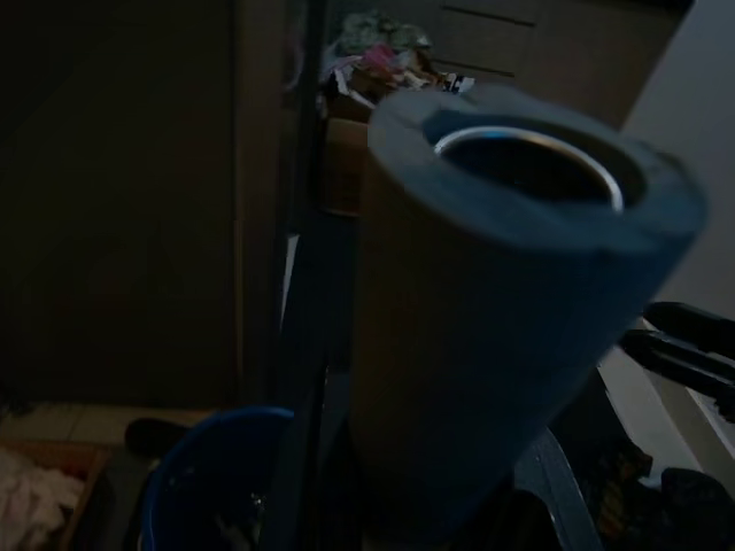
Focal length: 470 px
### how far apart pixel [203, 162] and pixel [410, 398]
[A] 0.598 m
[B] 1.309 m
[A] 0.598 m

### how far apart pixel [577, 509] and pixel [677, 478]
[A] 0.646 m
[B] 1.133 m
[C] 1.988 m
[B] 1.133 m

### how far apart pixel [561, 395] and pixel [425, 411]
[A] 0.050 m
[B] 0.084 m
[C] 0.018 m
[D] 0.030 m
[C] 0.018 m

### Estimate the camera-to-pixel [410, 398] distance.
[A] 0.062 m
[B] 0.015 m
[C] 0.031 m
[A] 0.062 m

